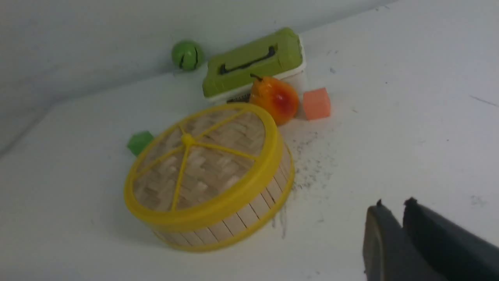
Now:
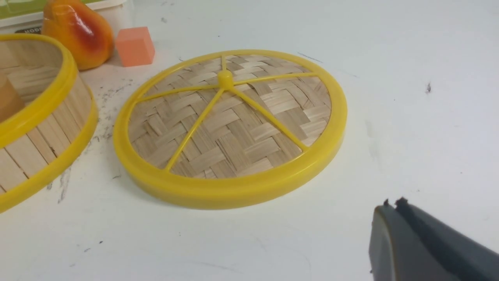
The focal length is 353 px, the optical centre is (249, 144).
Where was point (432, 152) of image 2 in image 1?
out of view
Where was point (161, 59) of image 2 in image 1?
[337, 111]
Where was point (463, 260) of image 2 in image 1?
on the gripper
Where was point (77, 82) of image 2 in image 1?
[284, 147]
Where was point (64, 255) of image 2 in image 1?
[293, 280]
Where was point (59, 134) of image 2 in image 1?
[277, 189]
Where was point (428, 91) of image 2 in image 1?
out of view
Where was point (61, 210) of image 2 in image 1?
[284, 244]
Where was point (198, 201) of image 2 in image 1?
hidden
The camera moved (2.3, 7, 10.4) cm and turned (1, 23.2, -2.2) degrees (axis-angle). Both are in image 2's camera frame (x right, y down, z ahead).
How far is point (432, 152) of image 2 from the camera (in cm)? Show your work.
Same point in image 1: out of view, so can't triangulate
Depth by eye ≈ 29.2 cm
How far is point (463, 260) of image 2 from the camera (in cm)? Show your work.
Same point in image 1: it moves with the camera, so can't triangulate
Depth by eye ≈ 8.4 cm
